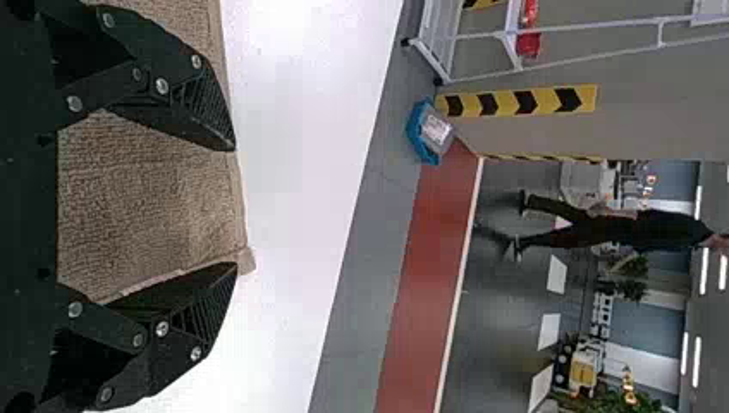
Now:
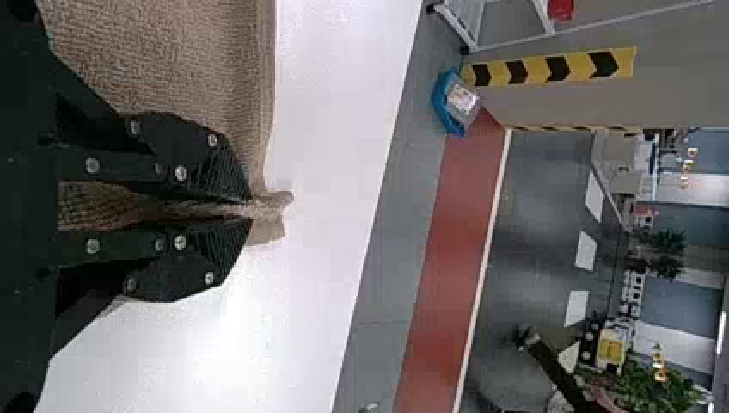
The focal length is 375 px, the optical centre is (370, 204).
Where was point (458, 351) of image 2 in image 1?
[432, 379]
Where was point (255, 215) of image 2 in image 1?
moved
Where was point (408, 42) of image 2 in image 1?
[371, 99]
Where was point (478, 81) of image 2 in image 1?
[451, 111]
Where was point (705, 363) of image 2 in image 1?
[672, 384]
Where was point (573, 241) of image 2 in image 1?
[544, 265]
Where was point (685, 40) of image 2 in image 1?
[639, 81]
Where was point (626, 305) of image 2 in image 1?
[596, 327]
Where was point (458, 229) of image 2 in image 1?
[432, 256]
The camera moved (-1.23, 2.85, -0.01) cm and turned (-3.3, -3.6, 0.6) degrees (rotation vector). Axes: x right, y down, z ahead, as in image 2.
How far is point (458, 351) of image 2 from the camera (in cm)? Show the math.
In image 1: (432, 379)
Lens distortion: small
Corrected for the turn = (432, 379) rotated by (3.3, 3.6, -0.6) degrees = (456, 355)
Shift in y = 355 - 351 = 4 px, too small to triangulate
Depth ~ 255.2 cm
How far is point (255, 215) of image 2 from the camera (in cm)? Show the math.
In image 1: it moved, so can't triangulate
Depth ~ 22.0 cm
